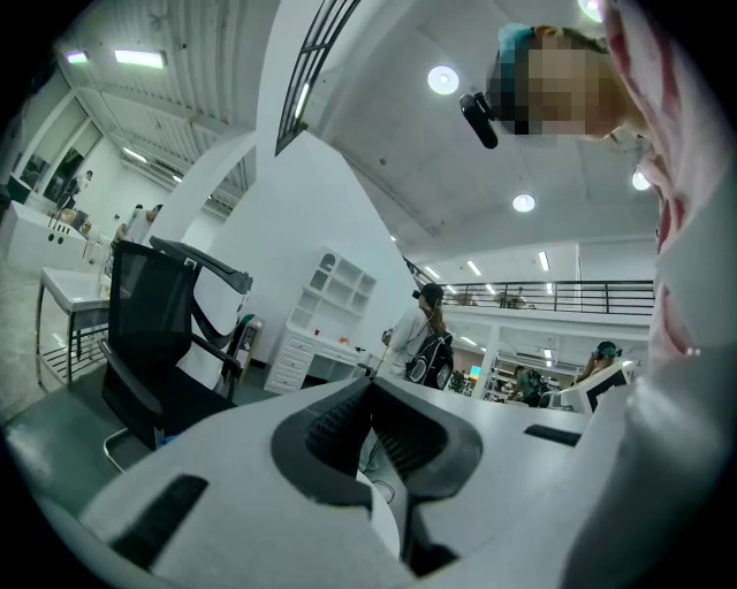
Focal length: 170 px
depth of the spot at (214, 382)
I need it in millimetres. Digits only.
869
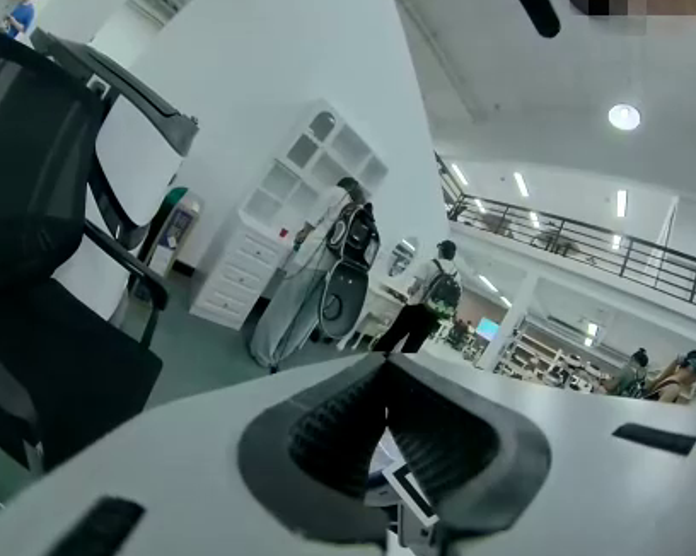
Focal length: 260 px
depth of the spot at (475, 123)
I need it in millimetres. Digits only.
5654
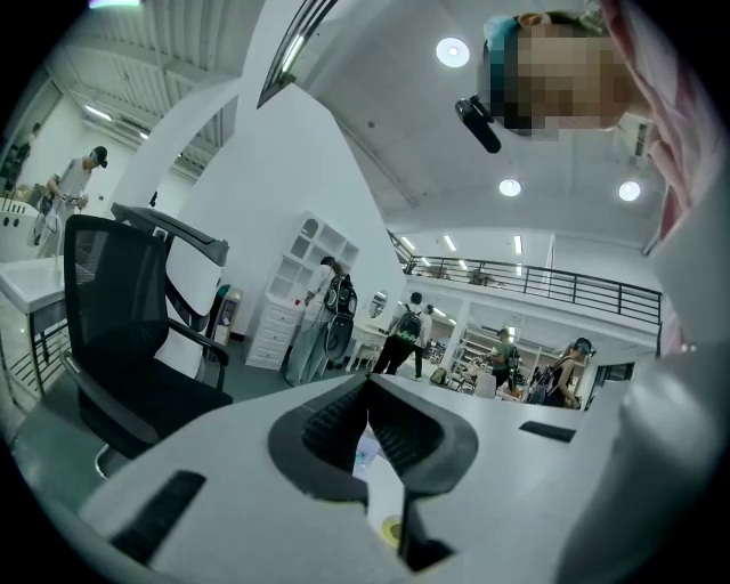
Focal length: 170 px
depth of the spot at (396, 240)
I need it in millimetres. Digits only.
5872
